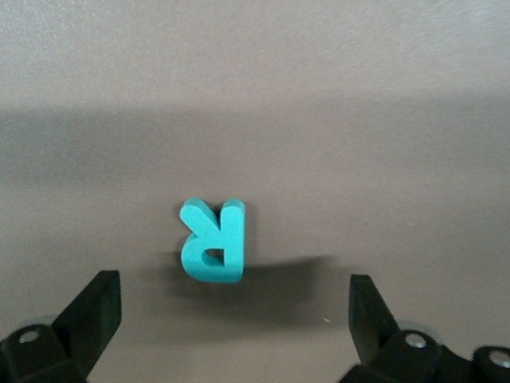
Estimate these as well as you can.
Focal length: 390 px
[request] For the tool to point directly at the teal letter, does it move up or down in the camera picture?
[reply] Move up in the image.
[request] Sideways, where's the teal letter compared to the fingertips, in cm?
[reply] It's 0.8 centimetres left.
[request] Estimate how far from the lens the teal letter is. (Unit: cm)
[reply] Roughly 15.3 centimetres.
